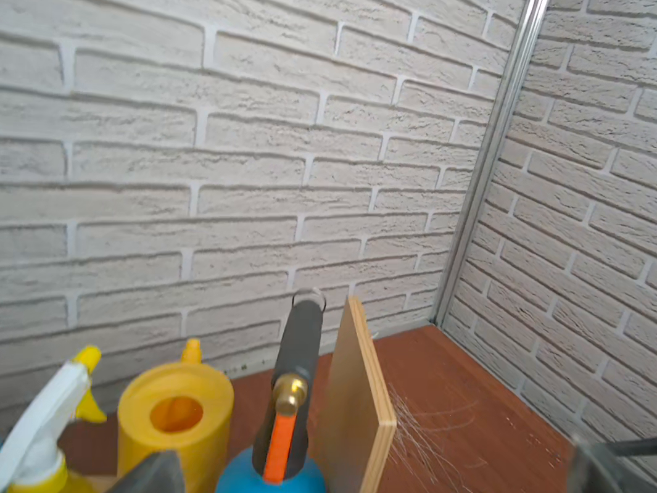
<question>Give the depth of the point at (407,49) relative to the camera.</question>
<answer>approximately 64.5 centimetres</answer>
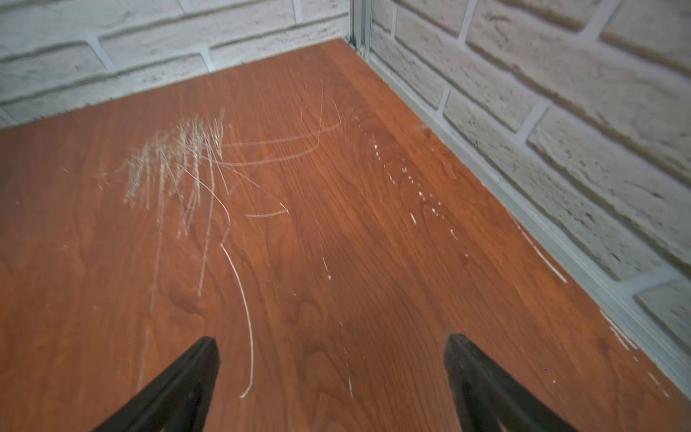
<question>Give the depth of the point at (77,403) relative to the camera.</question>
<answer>approximately 16.8 centimetres</answer>
